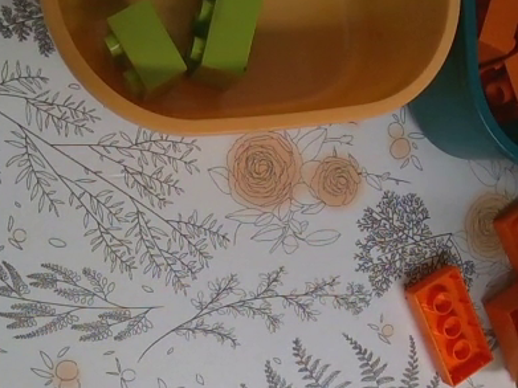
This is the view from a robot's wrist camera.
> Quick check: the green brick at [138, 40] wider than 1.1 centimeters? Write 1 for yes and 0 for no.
1
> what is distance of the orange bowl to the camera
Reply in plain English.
It's 25.9 centimeters away.
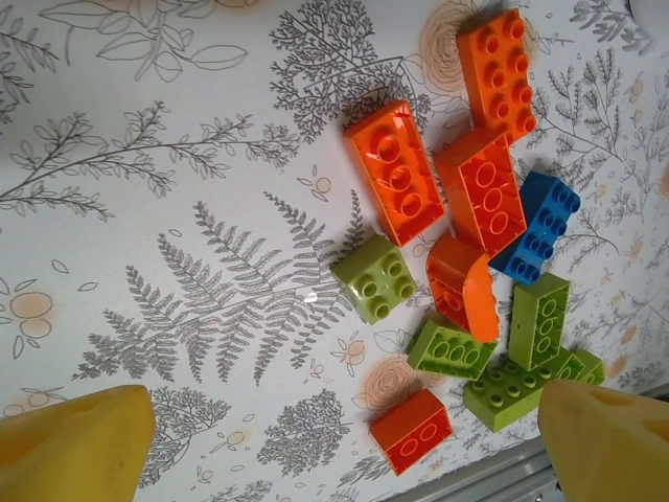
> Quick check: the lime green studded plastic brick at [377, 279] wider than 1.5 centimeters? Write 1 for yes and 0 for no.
1
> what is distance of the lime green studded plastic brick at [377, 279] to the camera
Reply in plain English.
It's 19.9 centimeters away.
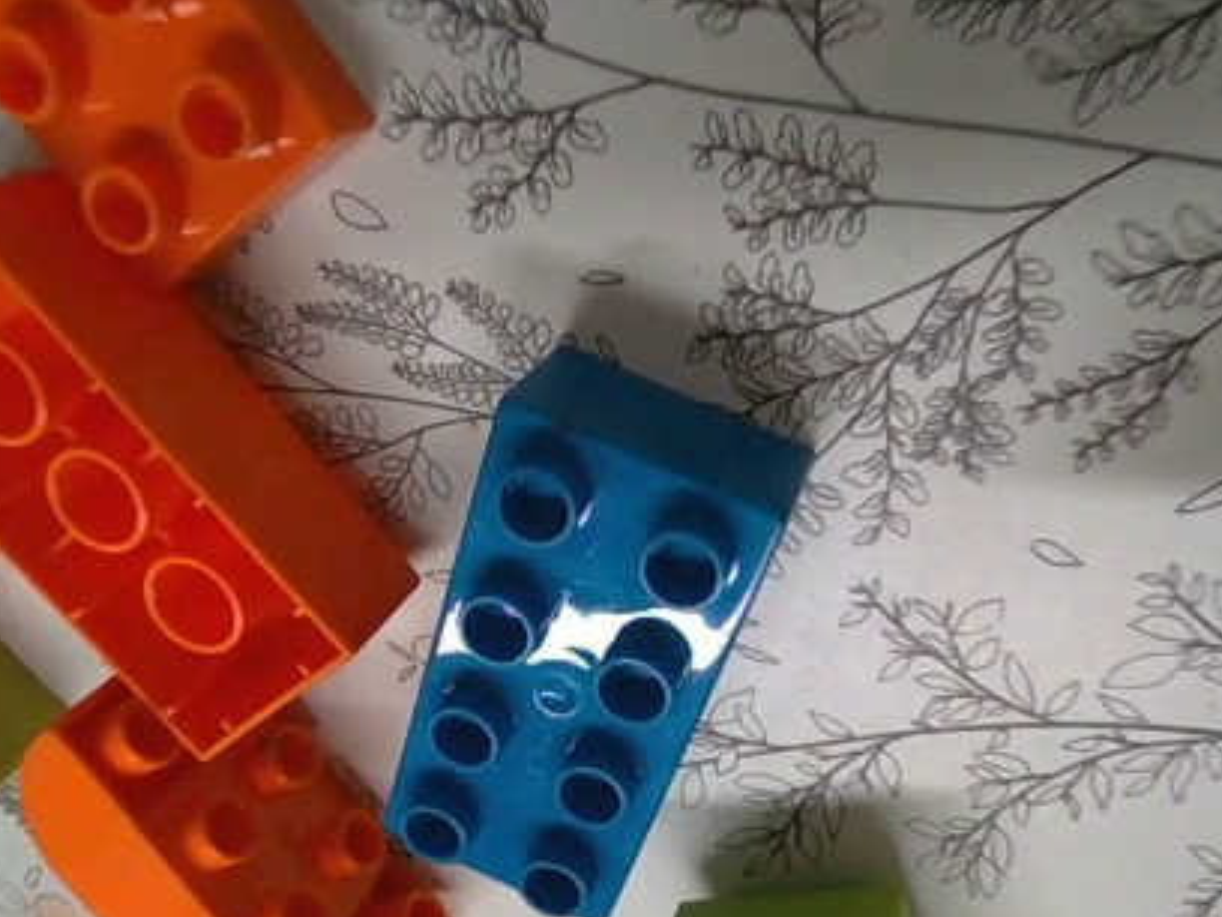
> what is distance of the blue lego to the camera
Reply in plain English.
It's 11.9 centimeters away.
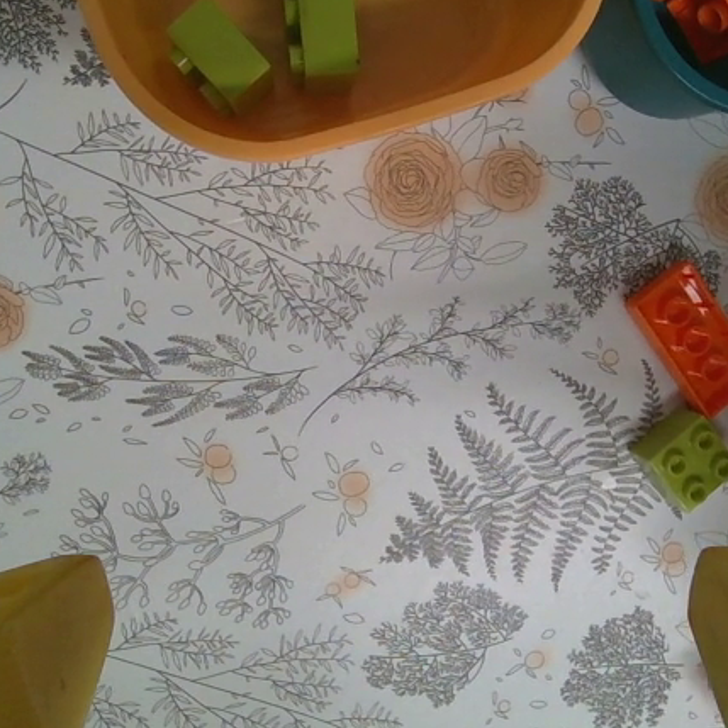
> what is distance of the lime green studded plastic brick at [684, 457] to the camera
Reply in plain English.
It's 27.9 centimeters away.
